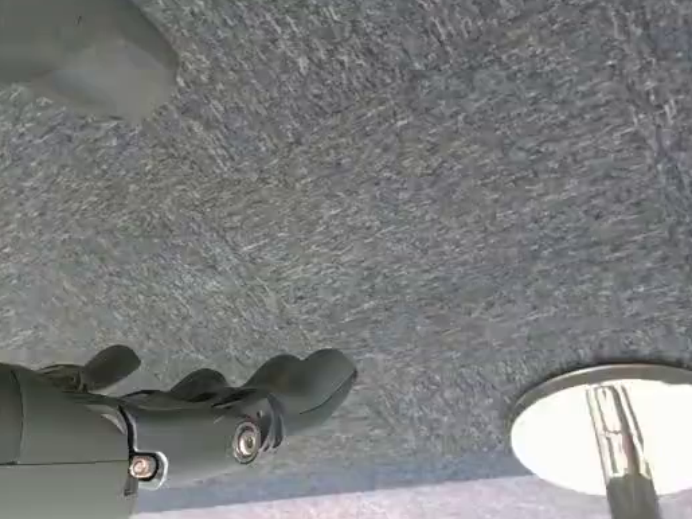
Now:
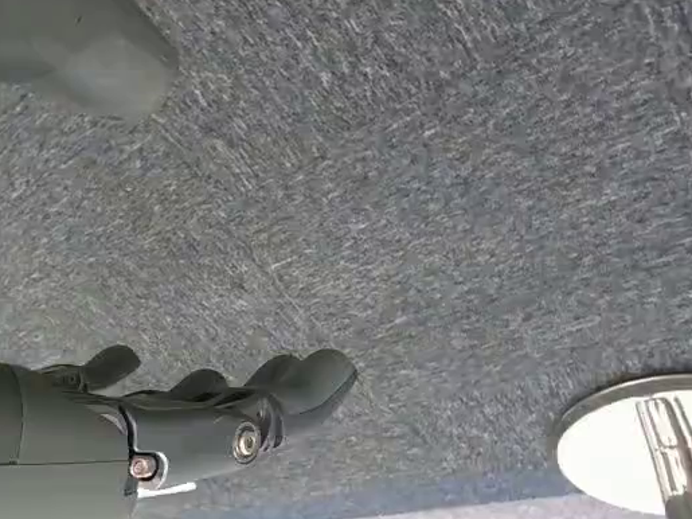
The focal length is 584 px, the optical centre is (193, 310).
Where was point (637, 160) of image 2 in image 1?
[597, 158]
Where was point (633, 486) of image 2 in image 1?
[579, 468]
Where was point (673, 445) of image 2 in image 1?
[617, 431]
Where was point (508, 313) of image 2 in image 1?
[471, 302]
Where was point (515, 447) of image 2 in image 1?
[472, 429]
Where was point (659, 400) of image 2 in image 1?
[606, 387]
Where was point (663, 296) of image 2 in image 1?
[614, 290]
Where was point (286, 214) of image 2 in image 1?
[260, 197]
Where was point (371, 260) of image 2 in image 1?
[341, 245]
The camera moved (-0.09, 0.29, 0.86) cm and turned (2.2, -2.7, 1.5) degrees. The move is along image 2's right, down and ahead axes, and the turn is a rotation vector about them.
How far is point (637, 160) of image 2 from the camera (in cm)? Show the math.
Same point in image 1: (597, 158)
Lens distortion: too large to triangulate
Depth by eye: about 56.9 cm
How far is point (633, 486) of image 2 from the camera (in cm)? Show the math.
Same point in image 1: (579, 468)
Lens distortion: too large to triangulate
Depth by eye: about 81.9 cm
